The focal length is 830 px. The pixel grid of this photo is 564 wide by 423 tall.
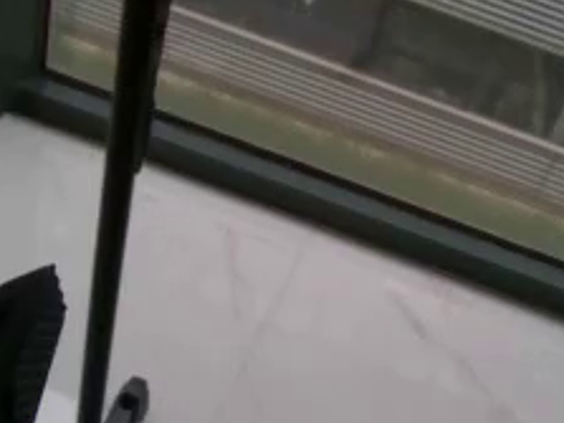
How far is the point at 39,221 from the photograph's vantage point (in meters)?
1.281

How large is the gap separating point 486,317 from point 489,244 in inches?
6.00

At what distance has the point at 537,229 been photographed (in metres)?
1.469

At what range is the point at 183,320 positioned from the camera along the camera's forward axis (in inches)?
46.37

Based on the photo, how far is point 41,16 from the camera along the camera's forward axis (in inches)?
59.34

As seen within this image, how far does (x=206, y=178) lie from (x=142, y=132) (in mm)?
907

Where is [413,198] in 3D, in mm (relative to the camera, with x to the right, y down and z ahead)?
(234, -18, 1499)

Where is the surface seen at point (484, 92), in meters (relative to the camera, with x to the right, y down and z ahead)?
(0.333, -0.192, 1.394)

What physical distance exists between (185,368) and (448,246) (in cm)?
55.3

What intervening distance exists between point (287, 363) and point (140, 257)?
28.6 cm

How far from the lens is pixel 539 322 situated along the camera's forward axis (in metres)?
1.393

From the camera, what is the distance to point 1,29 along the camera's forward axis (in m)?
1.407

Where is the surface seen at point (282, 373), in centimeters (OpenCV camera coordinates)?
(-0.2, 22.8, 114.0)

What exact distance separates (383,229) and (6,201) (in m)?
0.620

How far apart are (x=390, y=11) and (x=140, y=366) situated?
702 mm

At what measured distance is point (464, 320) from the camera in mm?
1346

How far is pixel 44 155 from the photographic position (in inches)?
56.24

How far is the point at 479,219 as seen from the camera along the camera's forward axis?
148.4cm
